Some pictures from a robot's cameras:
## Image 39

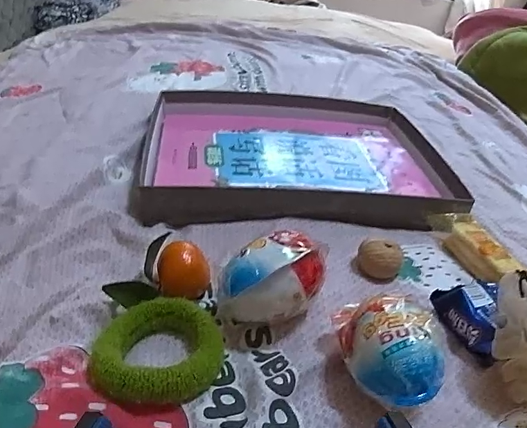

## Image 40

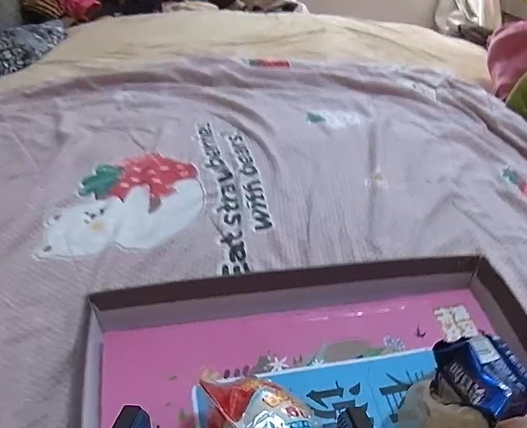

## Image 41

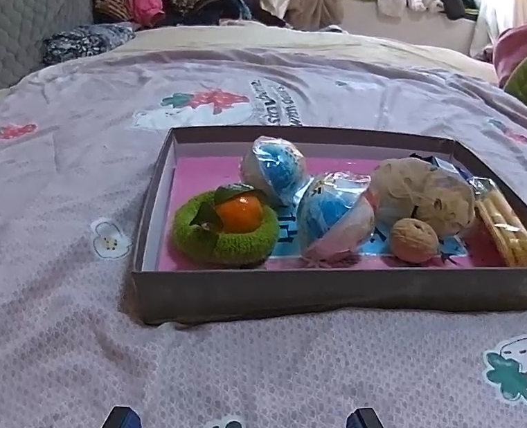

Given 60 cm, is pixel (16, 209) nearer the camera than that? yes
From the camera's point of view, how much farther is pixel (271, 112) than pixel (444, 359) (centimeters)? 33.6 cm
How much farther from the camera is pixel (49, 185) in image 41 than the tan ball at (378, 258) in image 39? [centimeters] 7.0 cm
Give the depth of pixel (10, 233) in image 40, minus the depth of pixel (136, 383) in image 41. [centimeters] 15.9 cm
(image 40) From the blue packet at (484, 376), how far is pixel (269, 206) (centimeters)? 23.9 cm
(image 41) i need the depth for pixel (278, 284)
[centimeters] 22.7 cm
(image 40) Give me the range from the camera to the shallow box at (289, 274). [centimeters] 28.7 cm
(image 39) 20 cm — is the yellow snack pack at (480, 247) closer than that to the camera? no
